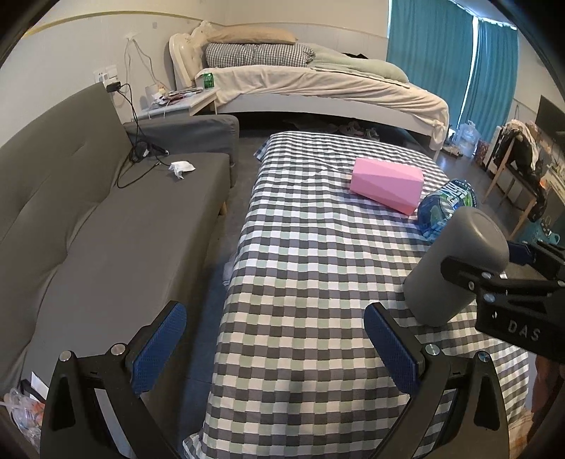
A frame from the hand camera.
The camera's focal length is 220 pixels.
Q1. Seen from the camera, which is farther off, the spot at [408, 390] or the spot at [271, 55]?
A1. Farther: the spot at [271, 55]

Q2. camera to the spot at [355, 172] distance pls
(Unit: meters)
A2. About 0.260m from the camera.

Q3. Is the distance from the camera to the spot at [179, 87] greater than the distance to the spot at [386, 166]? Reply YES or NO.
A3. YES

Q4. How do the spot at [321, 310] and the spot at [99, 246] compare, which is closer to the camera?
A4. The nearer one is the spot at [321, 310].

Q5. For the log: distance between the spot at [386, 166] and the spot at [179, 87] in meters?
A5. Estimated: 1.659m.

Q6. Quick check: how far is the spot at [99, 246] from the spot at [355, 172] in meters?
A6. Roughly 0.674m in a straight line.

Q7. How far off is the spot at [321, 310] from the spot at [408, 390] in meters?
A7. Around 0.128m, point to point.

